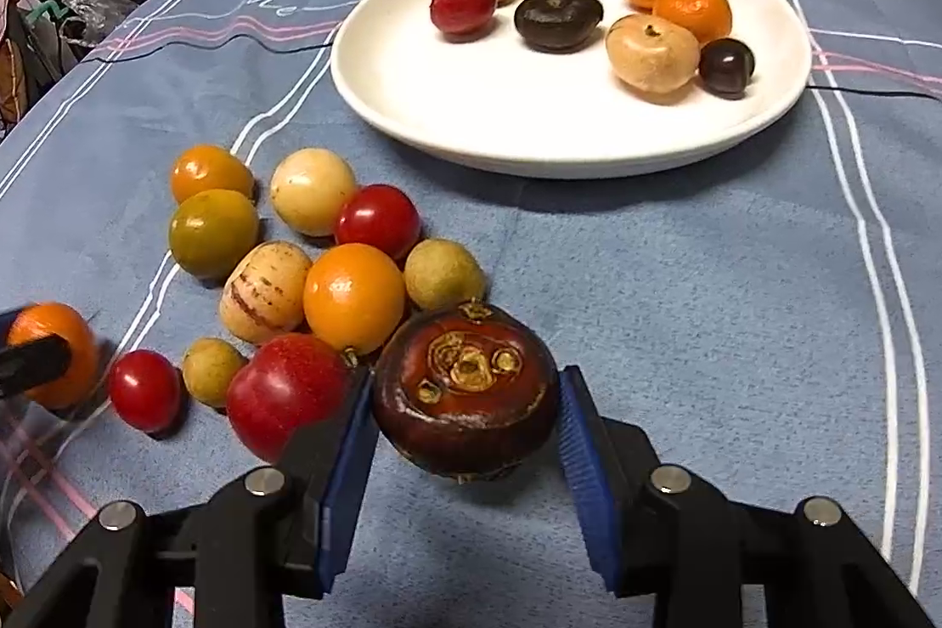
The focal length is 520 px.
If the hand sits mid-frame, which side of it, left or right, has more room to spare because of the big red fruit located at 296,378? Right.
Turning the picture a quarter turn counterclockwise, is the dark purple fruit located at 465,382 then below or above the big red fruit located at 296,378? Above.
Starting at the small red tomato located at 144,382 in the picture, which direction, right or left, leads horizontally to the dark purple fruit located at 465,382? Right.
Would a stick that only spans the distance from the camera to the dark purple fruit located at 465,382 be long enough to touch the small red tomato located at 144,382 from the camera? No.
